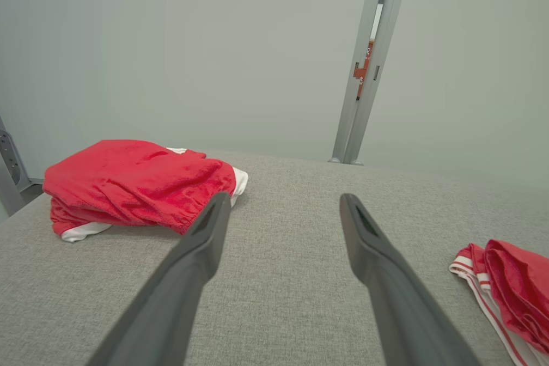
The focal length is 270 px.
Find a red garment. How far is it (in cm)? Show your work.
Location: (127, 183)
Edges: (43, 188), (235, 185)
Apparent span = sqrt((235 - 43)^2 + (188 - 185)^2) = 192 px
True span: about 18.4 cm
Distance from the camera = focal length * true span / apparent span = 270 * 18.4 / 192 = 25.9 cm
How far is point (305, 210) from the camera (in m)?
0.318
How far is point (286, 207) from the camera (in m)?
0.321
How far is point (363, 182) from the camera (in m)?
0.393
